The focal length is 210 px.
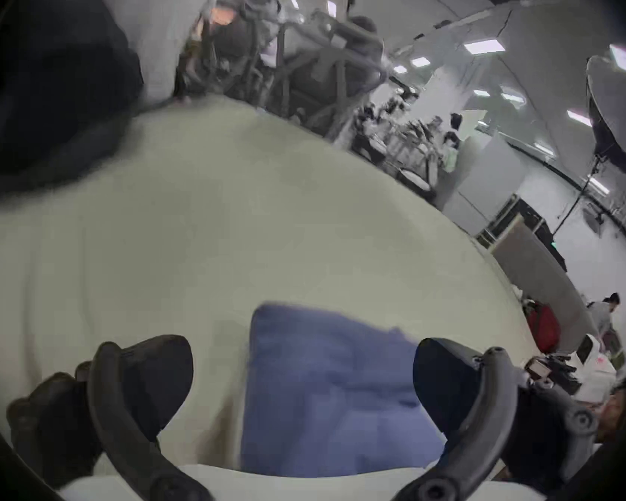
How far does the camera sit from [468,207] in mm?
2843

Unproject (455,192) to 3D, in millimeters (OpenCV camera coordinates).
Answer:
(2254, -878, 2800)

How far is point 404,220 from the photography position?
59.0 centimetres

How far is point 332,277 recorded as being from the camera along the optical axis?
294 millimetres

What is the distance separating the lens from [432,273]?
1.476ft

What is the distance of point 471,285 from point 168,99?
116.3 cm

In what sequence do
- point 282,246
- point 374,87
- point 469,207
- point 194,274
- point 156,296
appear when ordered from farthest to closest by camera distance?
1. point 469,207
2. point 374,87
3. point 282,246
4. point 194,274
5. point 156,296

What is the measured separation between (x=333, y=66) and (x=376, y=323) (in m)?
0.912

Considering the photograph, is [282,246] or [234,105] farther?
[234,105]

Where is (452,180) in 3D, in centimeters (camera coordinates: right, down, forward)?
(236.5, -113.5, 295.6)

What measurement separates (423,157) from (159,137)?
3791 millimetres

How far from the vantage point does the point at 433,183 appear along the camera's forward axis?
2.846m

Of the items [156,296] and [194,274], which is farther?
[194,274]

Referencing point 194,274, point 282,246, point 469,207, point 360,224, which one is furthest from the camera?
point 469,207

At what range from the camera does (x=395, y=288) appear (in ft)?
1.133

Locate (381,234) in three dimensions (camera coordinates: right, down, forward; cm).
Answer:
(15.1, -3.4, 45.3)

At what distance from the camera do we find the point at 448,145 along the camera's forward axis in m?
2.345

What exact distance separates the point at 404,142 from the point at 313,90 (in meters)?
3.296

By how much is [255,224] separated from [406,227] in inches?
17.18

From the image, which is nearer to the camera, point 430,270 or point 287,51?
point 430,270

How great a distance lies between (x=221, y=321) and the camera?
0.186 meters

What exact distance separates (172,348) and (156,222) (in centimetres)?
21.0

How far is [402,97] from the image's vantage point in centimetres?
281.6
